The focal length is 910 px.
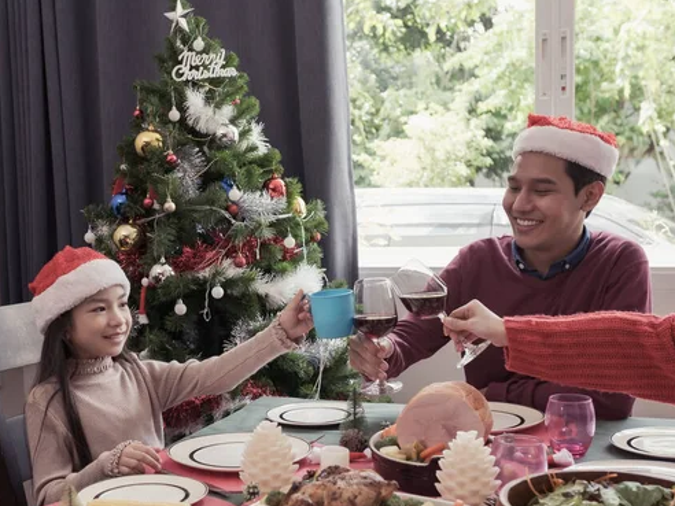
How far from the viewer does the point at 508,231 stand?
3.47 metres

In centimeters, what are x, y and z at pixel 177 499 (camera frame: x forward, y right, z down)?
(135, -24, 37)

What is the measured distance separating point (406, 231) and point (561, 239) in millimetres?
1331

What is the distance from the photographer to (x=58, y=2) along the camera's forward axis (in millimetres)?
3410

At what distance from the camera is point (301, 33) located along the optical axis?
128 inches

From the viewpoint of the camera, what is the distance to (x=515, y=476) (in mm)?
1265

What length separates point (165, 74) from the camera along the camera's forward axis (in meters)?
2.85

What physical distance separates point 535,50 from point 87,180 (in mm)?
1751

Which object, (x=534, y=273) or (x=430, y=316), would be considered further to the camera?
(x=534, y=273)

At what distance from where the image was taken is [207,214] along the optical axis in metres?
2.75

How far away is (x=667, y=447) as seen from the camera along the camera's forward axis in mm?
1597

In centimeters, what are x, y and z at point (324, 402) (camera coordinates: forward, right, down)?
(197, -3, 32)

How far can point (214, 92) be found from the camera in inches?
113

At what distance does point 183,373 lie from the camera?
82.9 inches

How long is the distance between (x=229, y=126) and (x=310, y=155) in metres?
0.50

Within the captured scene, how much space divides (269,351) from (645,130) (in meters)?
1.93

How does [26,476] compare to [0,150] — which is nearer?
[26,476]

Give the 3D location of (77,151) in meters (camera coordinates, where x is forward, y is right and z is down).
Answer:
(3.46, -0.99, -0.39)

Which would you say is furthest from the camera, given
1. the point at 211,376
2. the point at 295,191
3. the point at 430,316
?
the point at 295,191

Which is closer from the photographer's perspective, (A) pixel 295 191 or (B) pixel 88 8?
(A) pixel 295 191

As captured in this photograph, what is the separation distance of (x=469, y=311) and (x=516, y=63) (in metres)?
1.94

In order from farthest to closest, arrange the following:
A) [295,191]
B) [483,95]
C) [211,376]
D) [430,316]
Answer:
[483,95], [295,191], [211,376], [430,316]

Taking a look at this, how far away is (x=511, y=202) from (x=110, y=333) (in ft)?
3.50
